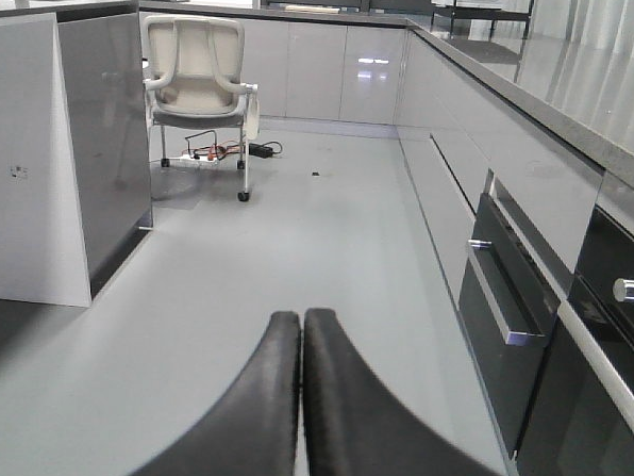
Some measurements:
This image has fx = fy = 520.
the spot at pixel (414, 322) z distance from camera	5.7 feet
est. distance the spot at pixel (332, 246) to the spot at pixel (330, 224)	0.7 feet
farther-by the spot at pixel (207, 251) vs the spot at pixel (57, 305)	1.3 feet
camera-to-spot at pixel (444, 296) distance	6.2 feet
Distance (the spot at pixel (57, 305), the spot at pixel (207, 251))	1.9 feet
